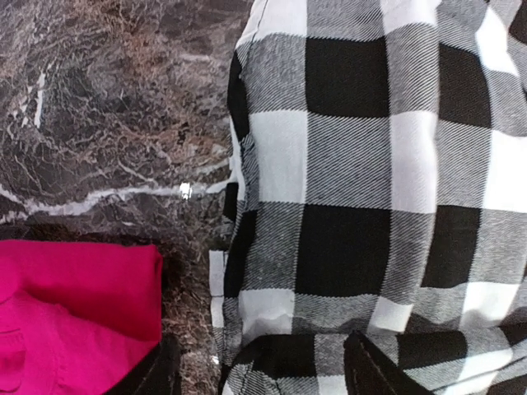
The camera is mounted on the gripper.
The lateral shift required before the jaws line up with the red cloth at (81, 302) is 8 centimetres left.
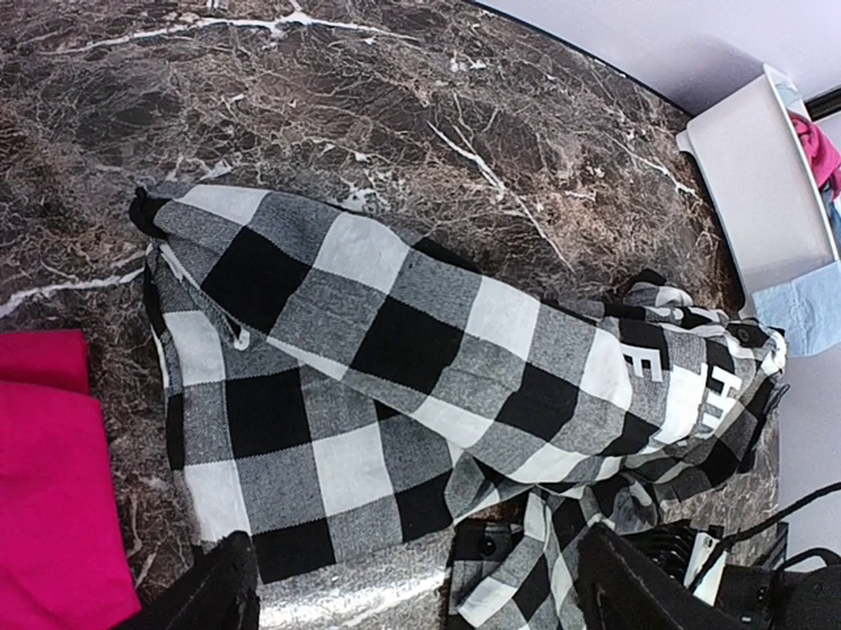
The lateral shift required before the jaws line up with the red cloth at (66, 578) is 16 centimetres left.
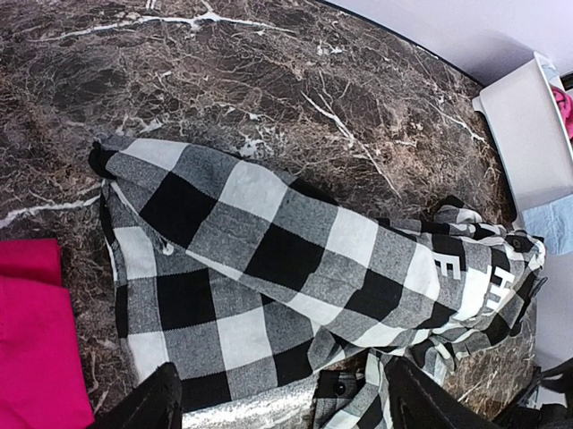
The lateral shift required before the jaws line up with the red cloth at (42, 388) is 16 centimetres left.
